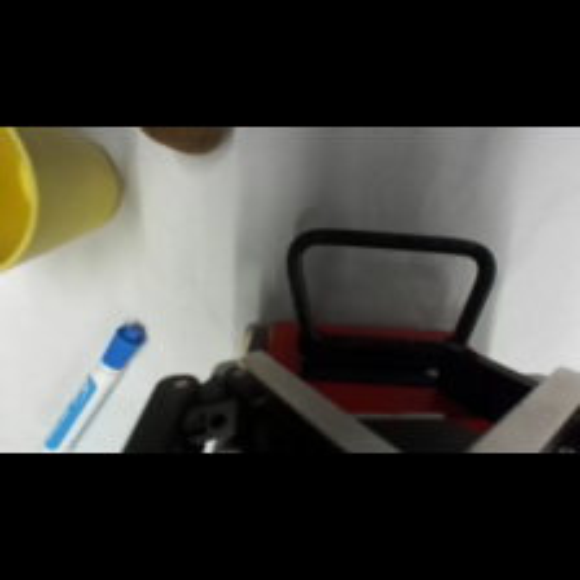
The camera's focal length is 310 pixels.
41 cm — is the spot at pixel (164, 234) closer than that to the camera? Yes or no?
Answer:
yes
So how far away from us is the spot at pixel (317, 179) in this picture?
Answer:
about 18.7 cm
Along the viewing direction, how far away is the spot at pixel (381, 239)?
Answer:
about 15.7 cm
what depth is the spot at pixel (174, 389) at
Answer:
about 9.7 cm
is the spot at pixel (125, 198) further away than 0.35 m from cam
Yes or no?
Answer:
no
